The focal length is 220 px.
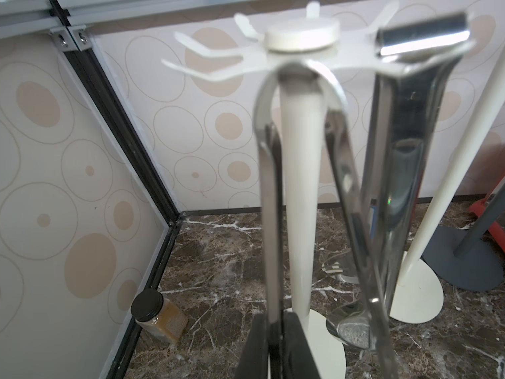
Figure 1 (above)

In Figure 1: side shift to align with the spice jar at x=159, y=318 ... left by 175 millimetres
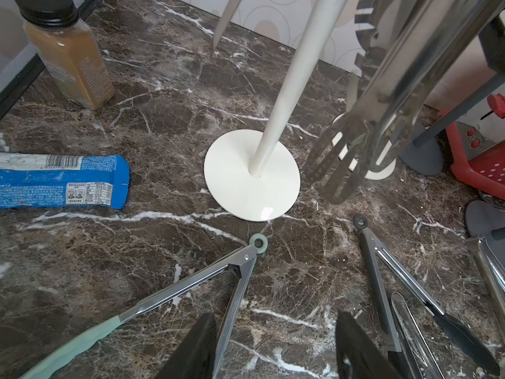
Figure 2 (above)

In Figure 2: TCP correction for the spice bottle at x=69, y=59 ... left by 211 millimetres and up by 105 millimetres
